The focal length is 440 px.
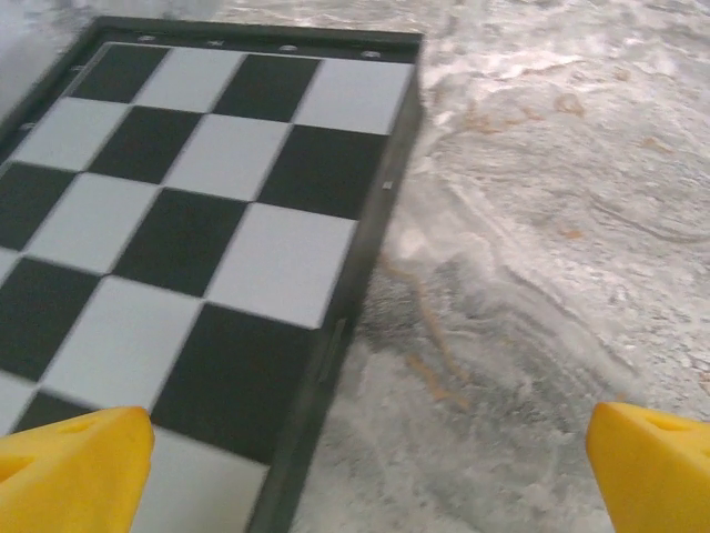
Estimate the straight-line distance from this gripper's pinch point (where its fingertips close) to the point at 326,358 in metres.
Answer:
0.047

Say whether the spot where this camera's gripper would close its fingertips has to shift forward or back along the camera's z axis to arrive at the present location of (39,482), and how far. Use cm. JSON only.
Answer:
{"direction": "back", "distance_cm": 2.9}

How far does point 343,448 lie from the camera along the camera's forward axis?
0.496ft

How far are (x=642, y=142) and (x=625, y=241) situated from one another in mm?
55

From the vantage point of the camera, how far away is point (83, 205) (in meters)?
0.167

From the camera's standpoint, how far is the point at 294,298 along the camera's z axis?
0.136 m

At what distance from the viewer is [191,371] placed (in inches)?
5.07

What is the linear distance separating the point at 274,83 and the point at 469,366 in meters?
0.142

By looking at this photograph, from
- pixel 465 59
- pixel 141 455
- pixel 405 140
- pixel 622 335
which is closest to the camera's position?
pixel 141 455

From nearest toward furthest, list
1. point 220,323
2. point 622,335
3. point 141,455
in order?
point 141,455 < point 220,323 < point 622,335

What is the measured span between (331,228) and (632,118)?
160mm

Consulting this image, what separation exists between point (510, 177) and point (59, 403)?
191 mm

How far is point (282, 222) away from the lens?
0.151 m

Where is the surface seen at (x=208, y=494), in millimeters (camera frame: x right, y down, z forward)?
(-40, 59, 112)

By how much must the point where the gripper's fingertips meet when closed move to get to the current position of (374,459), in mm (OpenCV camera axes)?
(3, 31, 55)

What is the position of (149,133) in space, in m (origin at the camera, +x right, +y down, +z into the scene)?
(-0.089, -0.056, 0.182)

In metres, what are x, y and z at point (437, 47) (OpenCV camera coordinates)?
(0.044, -0.126, 0.247)

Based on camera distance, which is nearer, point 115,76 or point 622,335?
point 622,335

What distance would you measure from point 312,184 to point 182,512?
0.353ft

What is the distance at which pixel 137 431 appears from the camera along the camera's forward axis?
9.0 centimetres

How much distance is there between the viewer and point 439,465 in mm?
144

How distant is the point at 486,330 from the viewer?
16.4 cm

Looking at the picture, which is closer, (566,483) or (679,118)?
(566,483)

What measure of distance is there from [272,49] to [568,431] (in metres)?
0.198

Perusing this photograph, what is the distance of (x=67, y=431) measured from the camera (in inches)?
3.12

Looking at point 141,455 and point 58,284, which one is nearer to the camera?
point 141,455

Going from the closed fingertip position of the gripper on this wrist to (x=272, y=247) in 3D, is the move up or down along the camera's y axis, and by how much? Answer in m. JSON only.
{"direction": "up", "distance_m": 0.042}
